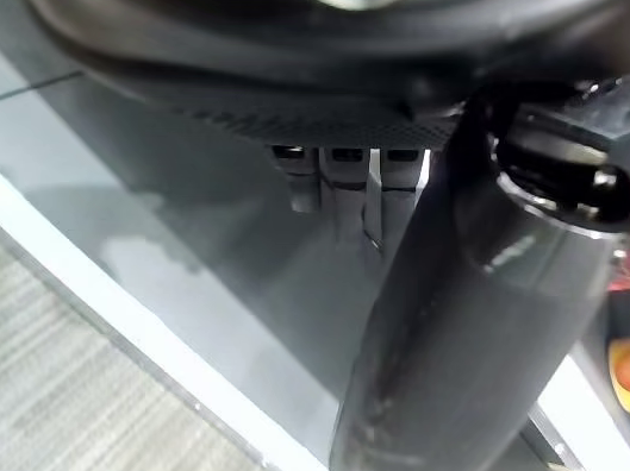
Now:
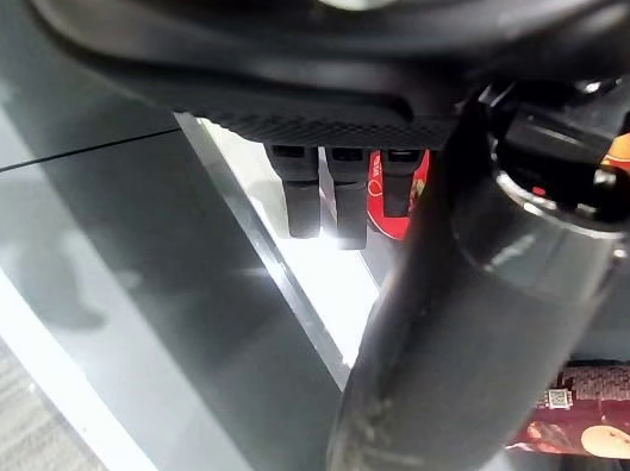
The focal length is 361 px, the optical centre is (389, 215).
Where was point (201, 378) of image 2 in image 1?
[242, 288]
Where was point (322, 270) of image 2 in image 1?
hidden
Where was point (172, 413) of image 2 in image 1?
[220, 320]
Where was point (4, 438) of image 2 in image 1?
[64, 364]
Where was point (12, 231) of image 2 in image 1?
[24, 153]
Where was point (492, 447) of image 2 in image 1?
on the gripper
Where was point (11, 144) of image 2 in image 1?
[3, 66]
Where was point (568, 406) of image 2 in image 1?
hidden
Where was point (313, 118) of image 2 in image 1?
on the gripper
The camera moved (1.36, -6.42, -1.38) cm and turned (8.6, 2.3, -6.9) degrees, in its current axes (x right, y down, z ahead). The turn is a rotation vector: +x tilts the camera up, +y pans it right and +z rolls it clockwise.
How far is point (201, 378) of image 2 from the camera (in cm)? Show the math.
Same point in image 1: (242, 288)
Lens distortion: small
Without the rotation = (242, 288) rotated by (-8.6, -2.3, 6.9) degrees = (207, 328)
Parallax in y = 328 - 378 = -50 px
Pixels from centre = 328 - 215 = 113 px
Depth = (focal length * move down - pixels from centre * move ahead) / parallax = (361 * (-6.42) - 113 * (-1.38)) / (-50) = (-2317.62 - (-155.94)) / (-50) = -2161.68 / (-50) = 43.2 cm
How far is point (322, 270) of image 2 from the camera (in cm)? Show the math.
Same point in image 1: hidden, so can't triangulate
Depth: about 18.5 cm
